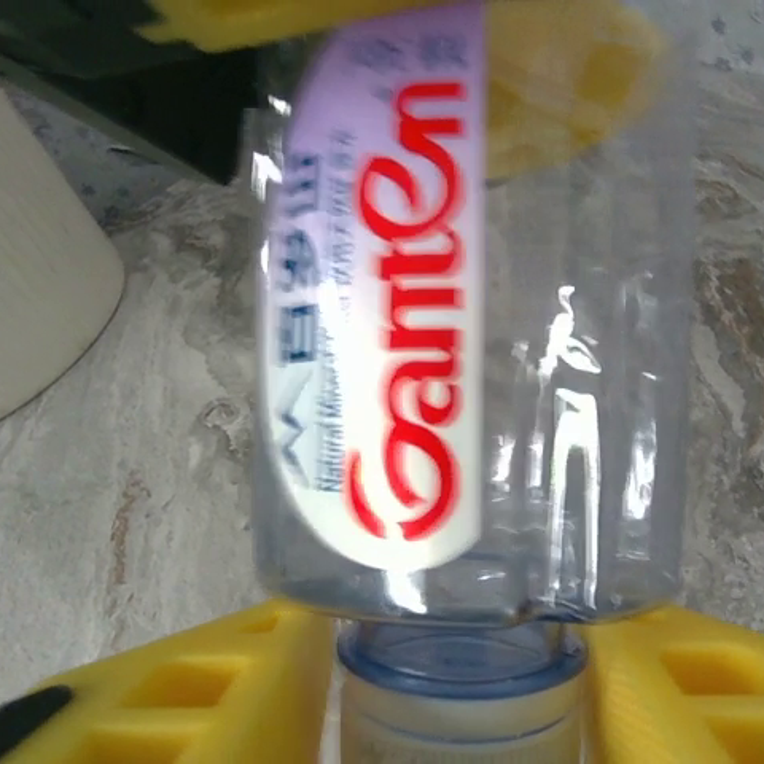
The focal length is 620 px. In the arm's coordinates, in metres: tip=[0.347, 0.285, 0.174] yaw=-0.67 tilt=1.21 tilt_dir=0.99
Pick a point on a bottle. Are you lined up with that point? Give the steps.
Bottle: at (457, 350)
Spot straight below the gripper: (450, 618)
Gap right in the picture ≈ 0.013 m
Gap up in the picture ≈ 0.006 m
Picture right, in the arm's axes = (cos(yaw), sin(yaw)) = (cos(-0.67), sin(-0.67)) = (0.784, -0.621)
Picture up, in the arm's axes = (-sin(yaw), cos(yaw)) = (0.621, 0.784)
Move = gap right × picture right + gap up × picture up = 0.013 × (0.784, -0.621) + 0.006 × (0.621, 0.784) = (0.014, -0.003) m
New position = tip + move = (0.347, 0.285) + (0.014, -0.003) = (0.361, 0.282) m
Length of the move = √(0.014² + (-0.003)²) = 0.014 m
Lined up (within 0.02 m)? 0.014 < 0.02, so yes
